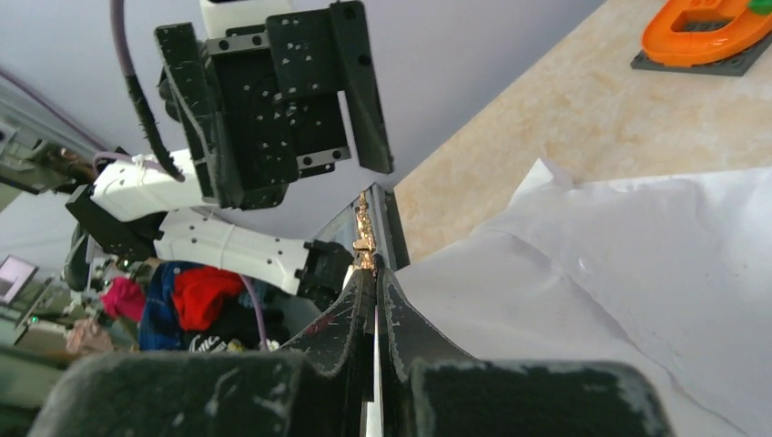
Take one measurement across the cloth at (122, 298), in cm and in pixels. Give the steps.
Real size ~ 24.8 cm
Edge pixels: (119, 315), (127, 279)
Size in pixels = sqrt((127 - 119)**2 + (315 - 279)**2) = 37 px
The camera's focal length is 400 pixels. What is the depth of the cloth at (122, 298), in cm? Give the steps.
Distance = focal length * real size / size in pixels = 400 * 24.8 / 37 = 268.1 cm
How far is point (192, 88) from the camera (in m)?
0.209
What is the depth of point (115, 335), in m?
2.846
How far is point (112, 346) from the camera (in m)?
2.852
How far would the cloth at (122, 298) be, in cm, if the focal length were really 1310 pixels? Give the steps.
Distance = focal length * real size / size in pixels = 1310 * 24.8 / 37 = 878.1 cm
